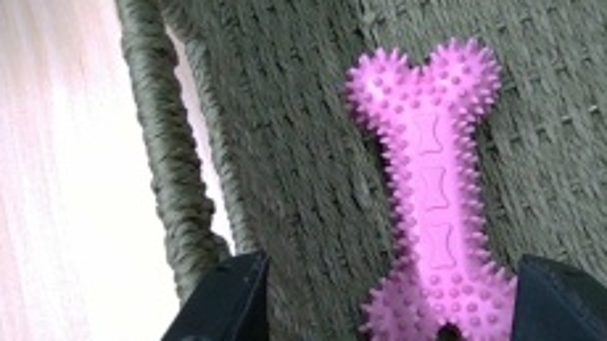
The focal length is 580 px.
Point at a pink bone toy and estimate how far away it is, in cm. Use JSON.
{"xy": [431, 202], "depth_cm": 19.8}
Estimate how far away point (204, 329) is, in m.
0.07
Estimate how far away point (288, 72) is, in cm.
25.2
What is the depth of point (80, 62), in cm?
28.5
